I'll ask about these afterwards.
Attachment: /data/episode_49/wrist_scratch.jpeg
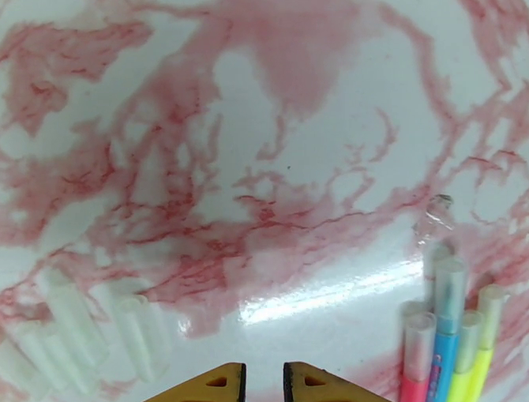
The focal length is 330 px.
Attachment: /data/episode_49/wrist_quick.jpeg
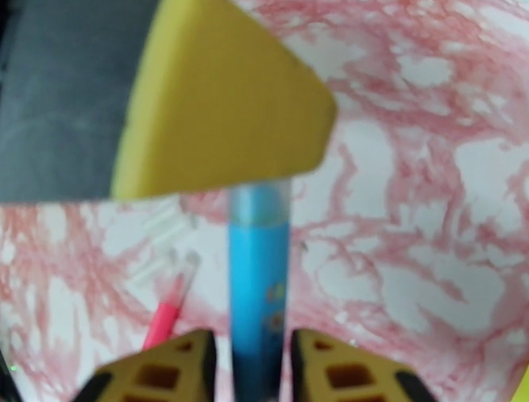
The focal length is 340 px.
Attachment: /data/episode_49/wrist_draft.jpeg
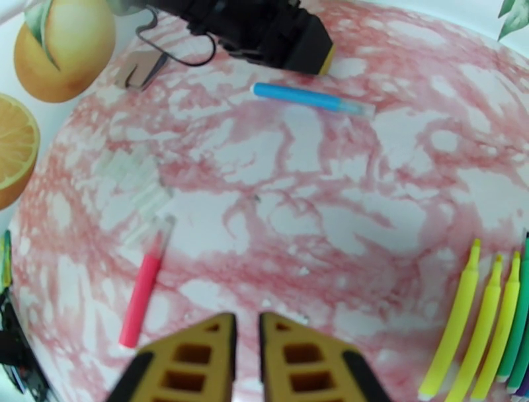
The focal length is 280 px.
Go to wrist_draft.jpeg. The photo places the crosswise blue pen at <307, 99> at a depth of 25.1 centimetres.
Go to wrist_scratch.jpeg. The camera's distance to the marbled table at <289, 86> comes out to 10.7 centimetres.
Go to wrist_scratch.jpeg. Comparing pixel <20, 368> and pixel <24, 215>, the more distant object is pixel <20, 368>.
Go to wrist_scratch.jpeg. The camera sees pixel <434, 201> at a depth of 12.4 centimetres.
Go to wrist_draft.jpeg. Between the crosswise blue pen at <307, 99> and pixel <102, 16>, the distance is 57.5 centimetres.
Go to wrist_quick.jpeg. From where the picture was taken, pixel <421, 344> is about 16.9 centimetres away.
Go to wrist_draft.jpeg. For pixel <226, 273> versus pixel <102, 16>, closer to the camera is pixel <226, 273>.
